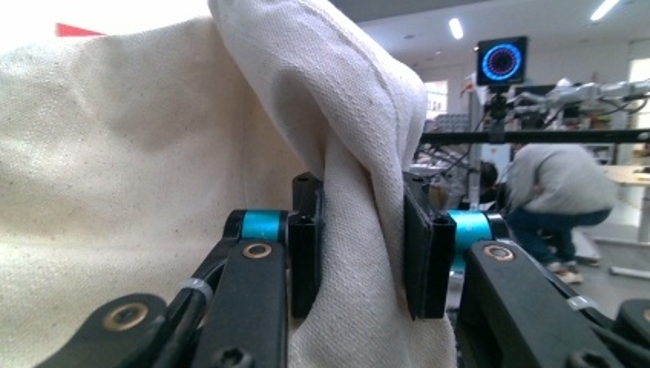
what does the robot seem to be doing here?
it seems to be gripping and handling a piece of cream-coloured cloth.
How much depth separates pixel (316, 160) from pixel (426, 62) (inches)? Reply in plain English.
By about 211.4 inches.
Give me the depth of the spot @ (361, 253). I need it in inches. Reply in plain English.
About 3.2 inches from the camera.
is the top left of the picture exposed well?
no, the top left corner is blown out to nearly pure white.
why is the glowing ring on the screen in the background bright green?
it's not green, the ring on that screen is mostly blue.
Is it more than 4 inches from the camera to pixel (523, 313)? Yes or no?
No
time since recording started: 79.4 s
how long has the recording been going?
it's been going for 79.4 s.
